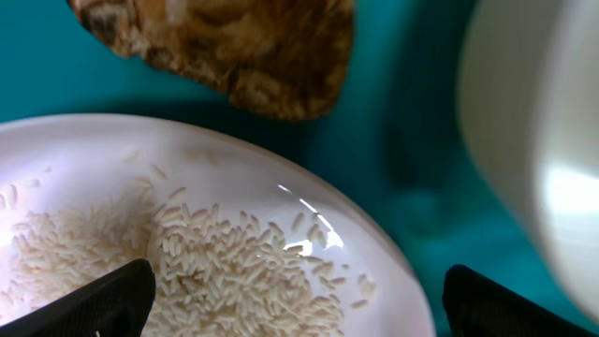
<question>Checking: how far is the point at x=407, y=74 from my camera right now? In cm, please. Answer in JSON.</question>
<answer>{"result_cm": 9}</answer>
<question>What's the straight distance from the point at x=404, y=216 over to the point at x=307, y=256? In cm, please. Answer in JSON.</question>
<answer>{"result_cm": 4}</answer>
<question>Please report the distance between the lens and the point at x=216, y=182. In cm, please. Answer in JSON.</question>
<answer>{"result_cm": 10}</answer>
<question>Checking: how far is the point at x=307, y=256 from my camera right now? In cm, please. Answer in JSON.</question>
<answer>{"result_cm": 10}</answer>
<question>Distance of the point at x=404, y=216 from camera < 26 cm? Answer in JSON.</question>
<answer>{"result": true}</answer>
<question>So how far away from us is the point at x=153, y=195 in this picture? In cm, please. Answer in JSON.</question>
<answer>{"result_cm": 10}</answer>
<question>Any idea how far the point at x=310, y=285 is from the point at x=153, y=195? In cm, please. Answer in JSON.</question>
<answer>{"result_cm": 6}</answer>
